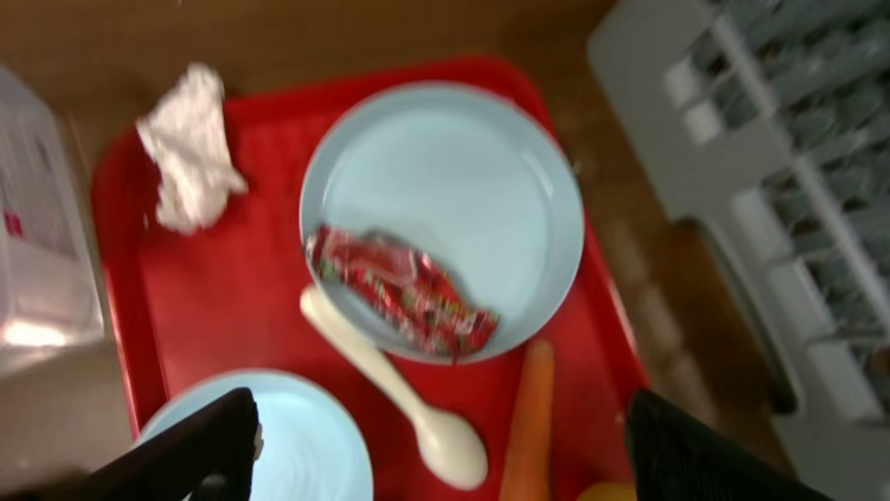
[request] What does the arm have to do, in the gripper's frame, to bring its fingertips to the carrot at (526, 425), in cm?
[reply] Measured from the fingertips in the gripper frame, the carrot at (526, 425) lies 5 centimetres to the right, 14 centimetres down and 13 centimetres forward.
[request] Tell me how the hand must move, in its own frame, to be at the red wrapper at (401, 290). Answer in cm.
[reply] The hand-frame displacement from the fingertips to the red wrapper at (401, 290) is 3 centimetres to the left, 8 centimetres down and 18 centimetres forward.
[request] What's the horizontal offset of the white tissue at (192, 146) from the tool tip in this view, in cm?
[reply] Roughly 16 centimetres to the left for the white tissue at (192, 146).
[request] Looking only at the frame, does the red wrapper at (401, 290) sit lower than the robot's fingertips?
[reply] No.
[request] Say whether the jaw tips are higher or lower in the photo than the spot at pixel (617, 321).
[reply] The jaw tips are lower in the photo.
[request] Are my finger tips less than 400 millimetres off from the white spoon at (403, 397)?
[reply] Yes.
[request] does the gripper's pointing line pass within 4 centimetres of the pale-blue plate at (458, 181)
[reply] Yes.
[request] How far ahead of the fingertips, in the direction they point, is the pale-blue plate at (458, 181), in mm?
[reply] 236 millimetres forward.
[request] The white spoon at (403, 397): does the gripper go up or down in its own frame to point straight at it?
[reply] In gripper coordinates, the vertical direction toward the white spoon at (403, 397) is down.
